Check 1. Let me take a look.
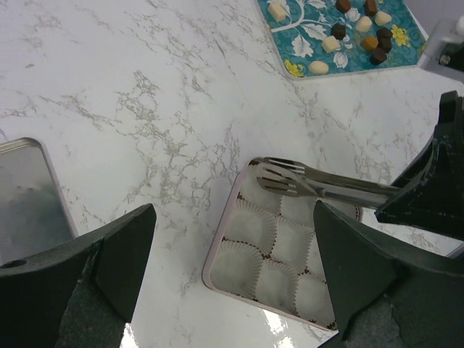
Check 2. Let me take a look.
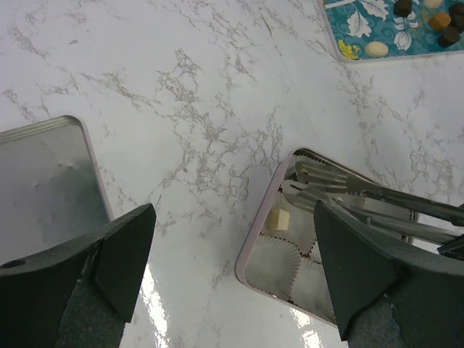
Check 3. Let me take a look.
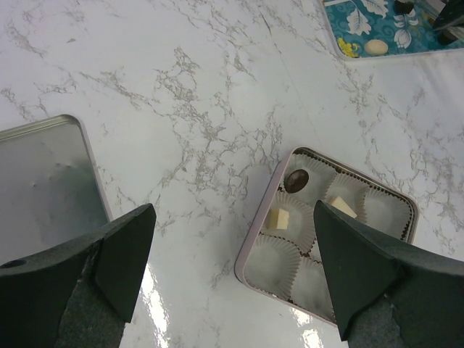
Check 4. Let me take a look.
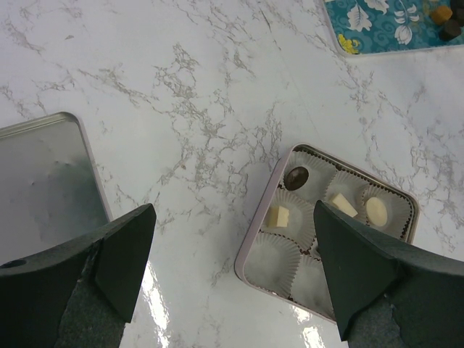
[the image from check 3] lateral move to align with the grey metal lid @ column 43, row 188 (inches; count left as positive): +9
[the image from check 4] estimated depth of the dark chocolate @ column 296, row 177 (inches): 15
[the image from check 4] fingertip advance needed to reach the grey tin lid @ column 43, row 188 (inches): 5
